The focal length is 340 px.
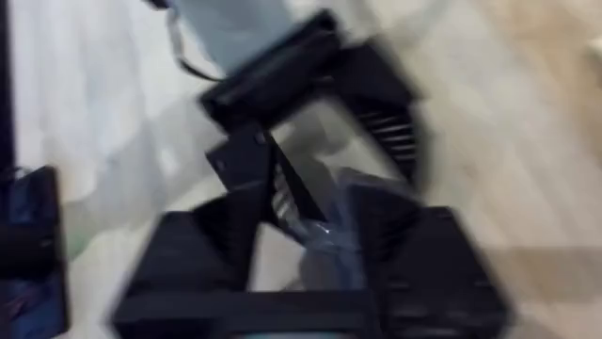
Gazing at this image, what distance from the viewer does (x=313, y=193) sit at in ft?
1.028

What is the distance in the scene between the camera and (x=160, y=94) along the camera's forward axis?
40.4cm

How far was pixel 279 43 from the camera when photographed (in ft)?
0.677

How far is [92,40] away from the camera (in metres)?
0.468

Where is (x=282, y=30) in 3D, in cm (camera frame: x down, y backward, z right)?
(-8.1, -20.8, -1.4)

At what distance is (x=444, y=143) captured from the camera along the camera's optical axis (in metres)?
0.285

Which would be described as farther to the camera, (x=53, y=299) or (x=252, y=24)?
(x=53, y=299)

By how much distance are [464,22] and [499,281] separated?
0.218 metres

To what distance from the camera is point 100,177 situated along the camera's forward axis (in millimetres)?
406

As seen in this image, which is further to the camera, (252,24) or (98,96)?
(98,96)

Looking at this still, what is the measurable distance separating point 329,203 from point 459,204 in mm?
104

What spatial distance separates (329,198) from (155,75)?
26.6 centimetres

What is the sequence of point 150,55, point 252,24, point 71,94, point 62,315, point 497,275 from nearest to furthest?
point 252,24
point 497,275
point 62,315
point 150,55
point 71,94

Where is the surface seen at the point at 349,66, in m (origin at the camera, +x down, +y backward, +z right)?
(-0.058, -0.205, 0.026)

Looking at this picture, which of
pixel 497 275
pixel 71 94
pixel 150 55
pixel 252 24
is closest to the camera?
pixel 252 24

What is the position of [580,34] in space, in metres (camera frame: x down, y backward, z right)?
(-0.103, -0.271, 0.217)

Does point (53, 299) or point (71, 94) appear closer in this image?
point (53, 299)

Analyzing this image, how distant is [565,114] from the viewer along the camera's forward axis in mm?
261

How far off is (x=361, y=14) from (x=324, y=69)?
0.167 m

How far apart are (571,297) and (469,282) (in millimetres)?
188

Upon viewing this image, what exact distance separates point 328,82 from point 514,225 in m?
0.176

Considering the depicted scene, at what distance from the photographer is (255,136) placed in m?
0.207

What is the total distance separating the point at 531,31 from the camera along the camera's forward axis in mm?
283
